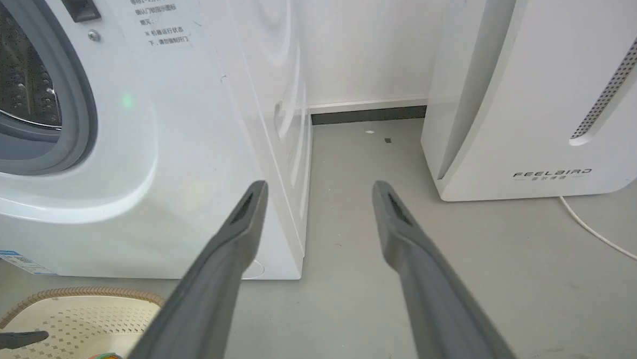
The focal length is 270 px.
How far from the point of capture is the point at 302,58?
26.53 inches

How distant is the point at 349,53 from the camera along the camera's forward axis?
692 mm

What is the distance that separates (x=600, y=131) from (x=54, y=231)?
0.871 metres

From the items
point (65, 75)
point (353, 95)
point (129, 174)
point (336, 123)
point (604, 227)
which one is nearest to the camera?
point (65, 75)

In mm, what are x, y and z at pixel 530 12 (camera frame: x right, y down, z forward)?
(245, -193, 293)

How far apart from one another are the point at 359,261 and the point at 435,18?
0.583 meters

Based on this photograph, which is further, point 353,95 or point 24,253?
point 353,95

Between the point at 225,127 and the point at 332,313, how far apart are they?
14.98 inches

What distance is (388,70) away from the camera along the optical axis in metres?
0.719

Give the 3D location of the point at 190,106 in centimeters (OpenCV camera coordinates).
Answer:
(-10.8, -6.2, 22.1)

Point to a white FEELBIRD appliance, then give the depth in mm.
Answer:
[537,89], 361 mm

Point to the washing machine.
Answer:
(186, 116)

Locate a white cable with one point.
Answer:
(600, 236)

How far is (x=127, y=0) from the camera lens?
0.164 meters

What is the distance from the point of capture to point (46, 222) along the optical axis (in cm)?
37.1

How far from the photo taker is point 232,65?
21.7cm

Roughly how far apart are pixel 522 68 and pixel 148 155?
1.556 ft

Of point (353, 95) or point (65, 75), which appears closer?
point (65, 75)

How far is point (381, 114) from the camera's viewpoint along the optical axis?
2.675 ft

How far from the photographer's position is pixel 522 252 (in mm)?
498
